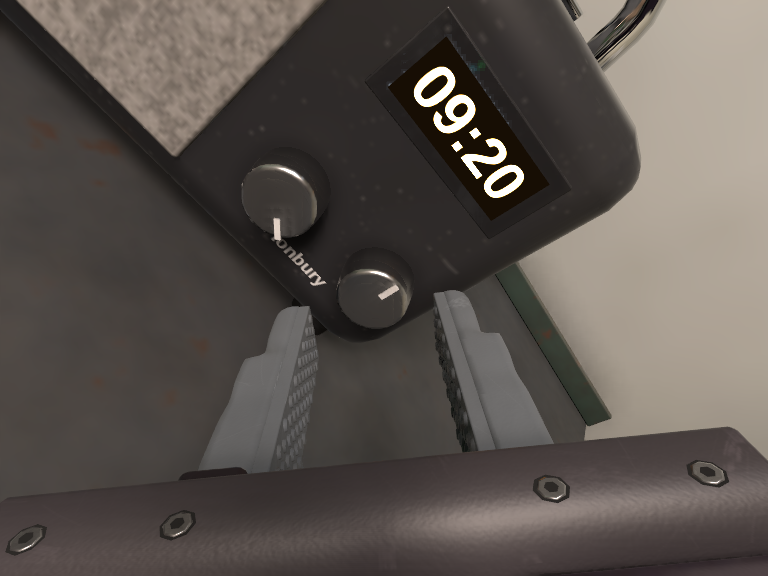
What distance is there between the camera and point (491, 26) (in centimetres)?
14.0

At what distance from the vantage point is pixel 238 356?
195mm

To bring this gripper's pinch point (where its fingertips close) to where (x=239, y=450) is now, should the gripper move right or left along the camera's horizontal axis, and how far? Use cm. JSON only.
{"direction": "left", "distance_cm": 2.5}

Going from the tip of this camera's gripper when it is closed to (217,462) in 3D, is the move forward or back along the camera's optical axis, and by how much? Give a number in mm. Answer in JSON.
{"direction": "back", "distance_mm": 67}

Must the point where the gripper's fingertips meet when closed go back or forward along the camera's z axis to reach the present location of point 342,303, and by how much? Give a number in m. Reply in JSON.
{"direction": "forward", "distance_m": 0.019}

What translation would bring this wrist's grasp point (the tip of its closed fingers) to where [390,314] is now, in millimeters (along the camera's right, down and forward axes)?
(5, -3, 18)

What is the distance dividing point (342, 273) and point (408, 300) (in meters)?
0.03

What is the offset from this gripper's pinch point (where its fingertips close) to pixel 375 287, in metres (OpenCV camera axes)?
(0.000, -0.013, 0.012)

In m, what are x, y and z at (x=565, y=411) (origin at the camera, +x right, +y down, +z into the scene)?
(0.167, 0.114, 0.463)

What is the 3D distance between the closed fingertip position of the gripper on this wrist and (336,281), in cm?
4.0

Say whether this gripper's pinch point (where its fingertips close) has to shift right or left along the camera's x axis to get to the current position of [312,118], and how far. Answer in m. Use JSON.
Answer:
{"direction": "left", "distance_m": 0.020}

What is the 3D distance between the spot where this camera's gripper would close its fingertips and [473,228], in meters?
0.05

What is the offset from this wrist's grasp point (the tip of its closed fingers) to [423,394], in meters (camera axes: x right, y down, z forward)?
(0.026, 0.048, 0.123)

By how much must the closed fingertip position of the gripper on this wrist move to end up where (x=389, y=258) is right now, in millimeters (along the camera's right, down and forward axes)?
(5, -23, 16)

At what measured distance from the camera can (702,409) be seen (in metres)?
0.48

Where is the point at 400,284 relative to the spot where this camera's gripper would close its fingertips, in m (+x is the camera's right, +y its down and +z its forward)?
(0.009, -0.014, 0.012)

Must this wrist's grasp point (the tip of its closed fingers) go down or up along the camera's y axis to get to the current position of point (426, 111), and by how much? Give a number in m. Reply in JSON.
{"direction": "up", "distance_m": 0.066}

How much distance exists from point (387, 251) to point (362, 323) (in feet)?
0.09

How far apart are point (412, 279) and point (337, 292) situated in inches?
1.10

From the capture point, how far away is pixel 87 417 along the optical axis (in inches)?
5.59
